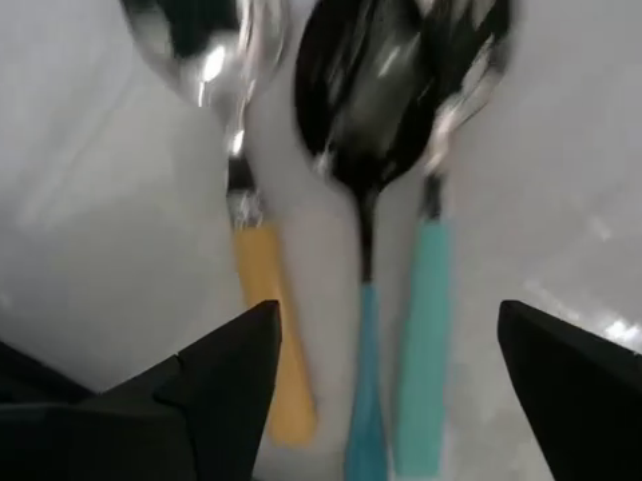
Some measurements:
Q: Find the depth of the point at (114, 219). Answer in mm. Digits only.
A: 160
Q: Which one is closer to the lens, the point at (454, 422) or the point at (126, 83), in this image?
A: point at (126, 83)
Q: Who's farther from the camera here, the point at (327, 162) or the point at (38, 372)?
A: point at (38, 372)
